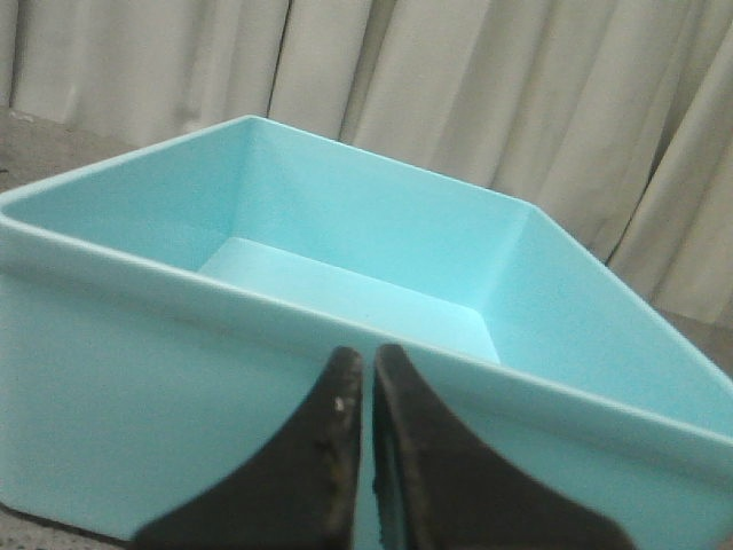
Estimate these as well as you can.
[request] What is the depth value of the point at 139,111?
[reply] 61.6 centimeters
[request] For the point at 242,80 and the point at 250,340, how much farther from the camera is the first?
[reply] 44.3 centimeters
[request] What distance separates the point at 507,70 from the camera?
[reply] 60.9 centimeters
[request] how far away is the point at 117,83 from the camera in this shot
[reply] 60.7 centimeters
[request] In this picture, how far from the camera is the point at 519,440?
[reply] 16.1 centimeters
[request] Distance of the point at 282,92 from the lens?
[reply] 60.5 centimeters
[request] I need the actual distance from the point at 242,80 to the point at 139,111, not the on-screen one.
[reply] 12.1 centimeters
